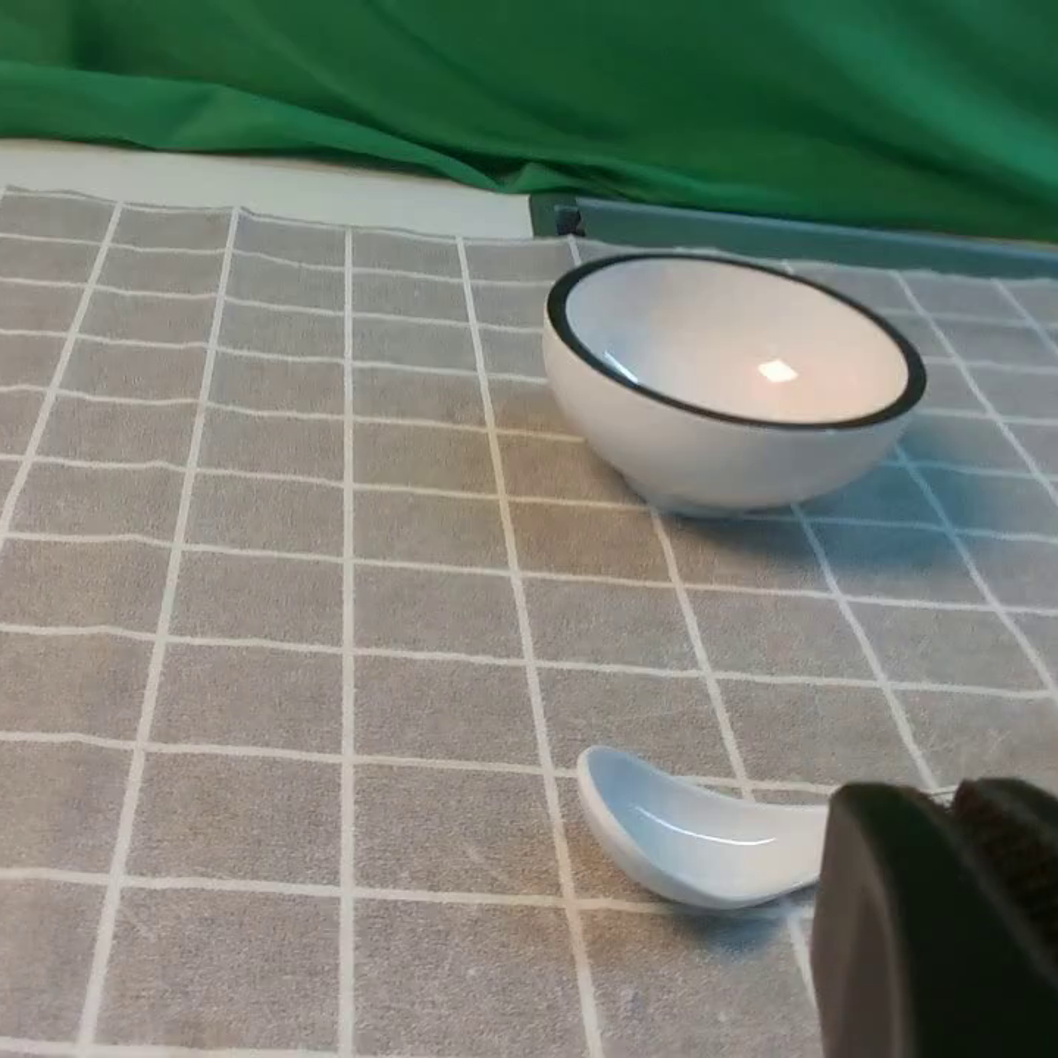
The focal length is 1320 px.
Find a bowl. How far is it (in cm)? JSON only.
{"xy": [738, 384], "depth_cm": 43.3}
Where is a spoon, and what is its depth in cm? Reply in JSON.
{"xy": [711, 850], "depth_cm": 28.7}
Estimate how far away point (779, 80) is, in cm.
60.1
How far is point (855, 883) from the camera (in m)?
0.11
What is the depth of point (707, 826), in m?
0.29
